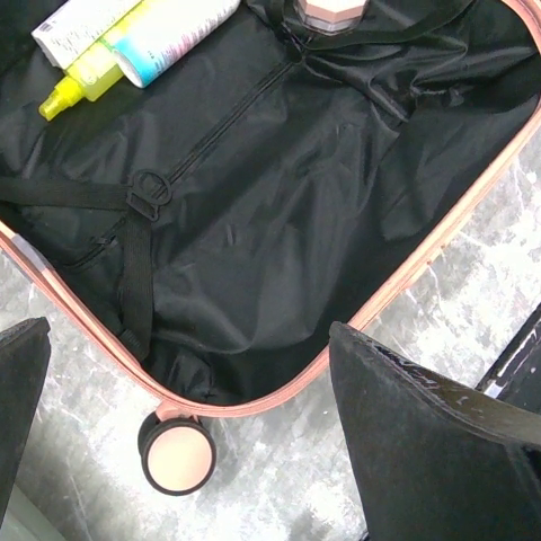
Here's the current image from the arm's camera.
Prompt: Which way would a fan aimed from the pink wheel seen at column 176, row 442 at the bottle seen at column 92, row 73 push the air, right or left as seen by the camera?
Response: left

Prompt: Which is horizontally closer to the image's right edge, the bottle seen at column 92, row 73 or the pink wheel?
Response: the pink wheel

